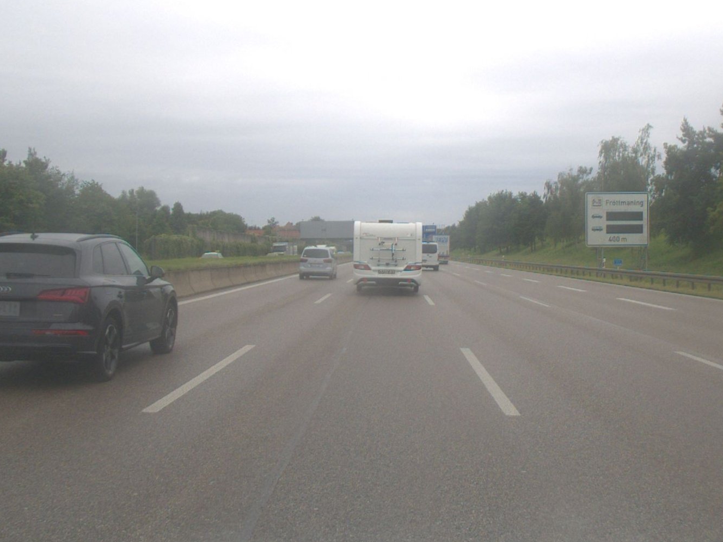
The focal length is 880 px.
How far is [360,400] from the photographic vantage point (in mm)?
9094

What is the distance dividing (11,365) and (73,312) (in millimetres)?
1222

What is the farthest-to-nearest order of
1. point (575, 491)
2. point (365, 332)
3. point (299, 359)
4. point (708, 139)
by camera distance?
point (708, 139)
point (365, 332)
point (299, 359)
point (575, 491)

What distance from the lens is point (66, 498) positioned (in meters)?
5.54

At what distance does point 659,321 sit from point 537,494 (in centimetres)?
1562

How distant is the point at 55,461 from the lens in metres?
6.52

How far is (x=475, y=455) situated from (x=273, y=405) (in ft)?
9.07

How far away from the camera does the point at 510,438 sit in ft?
23.9

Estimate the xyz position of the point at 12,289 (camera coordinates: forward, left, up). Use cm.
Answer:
(794, 308, -15)

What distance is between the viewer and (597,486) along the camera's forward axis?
5.81 meters

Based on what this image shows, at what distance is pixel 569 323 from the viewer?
1934 cm

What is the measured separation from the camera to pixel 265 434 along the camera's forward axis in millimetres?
7459

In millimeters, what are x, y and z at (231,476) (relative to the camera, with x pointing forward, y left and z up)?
(6147, 894, -1351)

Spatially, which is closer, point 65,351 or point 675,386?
point 65,351

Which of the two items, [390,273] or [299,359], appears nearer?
[299,359]

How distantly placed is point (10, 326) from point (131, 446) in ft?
5.85

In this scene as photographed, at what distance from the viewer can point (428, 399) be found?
9219 mm

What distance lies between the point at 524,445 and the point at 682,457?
1220 millimetres

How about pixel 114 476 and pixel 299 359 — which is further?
pixel 299 359

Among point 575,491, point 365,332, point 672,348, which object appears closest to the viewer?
point 575,491

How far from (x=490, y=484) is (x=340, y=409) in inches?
119

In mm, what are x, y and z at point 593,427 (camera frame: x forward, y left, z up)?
(7840, -2089, -1349)

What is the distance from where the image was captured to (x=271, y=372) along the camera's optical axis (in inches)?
449
